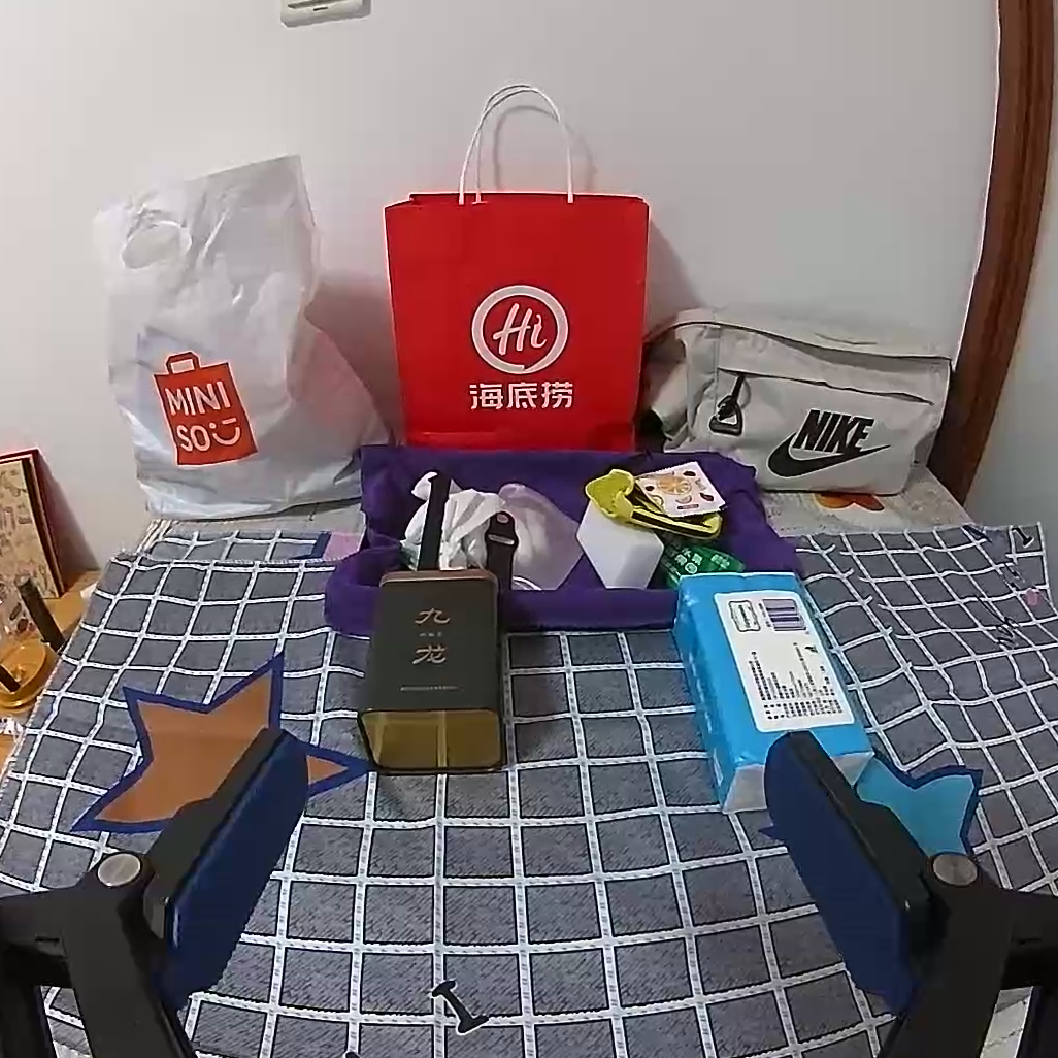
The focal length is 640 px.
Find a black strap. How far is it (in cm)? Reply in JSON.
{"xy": [501, 547], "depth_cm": 51.1}
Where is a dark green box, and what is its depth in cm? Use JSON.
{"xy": [434, 675], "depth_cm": 34.8}
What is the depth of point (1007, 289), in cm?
58.9
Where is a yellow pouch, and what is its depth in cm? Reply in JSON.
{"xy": [630, 500], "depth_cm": 49.0}
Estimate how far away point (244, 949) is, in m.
0.265
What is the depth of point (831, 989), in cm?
25.2
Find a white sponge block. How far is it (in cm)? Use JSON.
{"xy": [617, 552], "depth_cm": 48.3}
